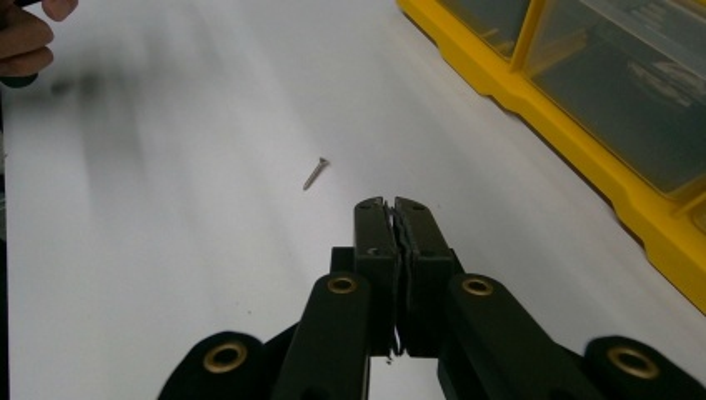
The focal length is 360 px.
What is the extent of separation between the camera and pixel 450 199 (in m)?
0.22

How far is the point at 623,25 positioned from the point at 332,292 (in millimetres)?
162

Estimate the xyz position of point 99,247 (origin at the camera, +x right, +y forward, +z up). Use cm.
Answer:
(-16.8, 23.8, -3.2)

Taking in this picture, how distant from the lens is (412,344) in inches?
3.02

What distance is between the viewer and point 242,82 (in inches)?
11.62

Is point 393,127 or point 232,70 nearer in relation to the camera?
point 393,127

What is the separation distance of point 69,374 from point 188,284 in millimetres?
78

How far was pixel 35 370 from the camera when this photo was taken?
0.669 feet

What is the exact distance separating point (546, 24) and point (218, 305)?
239 mm

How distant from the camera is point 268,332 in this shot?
19.8cm

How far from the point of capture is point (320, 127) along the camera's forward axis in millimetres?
262

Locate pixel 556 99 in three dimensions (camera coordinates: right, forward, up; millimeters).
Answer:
(120, 211, 59)

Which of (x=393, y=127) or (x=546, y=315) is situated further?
(x=393, y=127)

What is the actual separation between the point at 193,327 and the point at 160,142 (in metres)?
0.15

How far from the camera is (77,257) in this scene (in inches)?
9.29

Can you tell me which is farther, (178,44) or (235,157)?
(178,44)

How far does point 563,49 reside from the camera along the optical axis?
0.19 m

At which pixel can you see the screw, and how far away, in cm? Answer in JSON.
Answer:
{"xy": [313, 175], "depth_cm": 24.1}
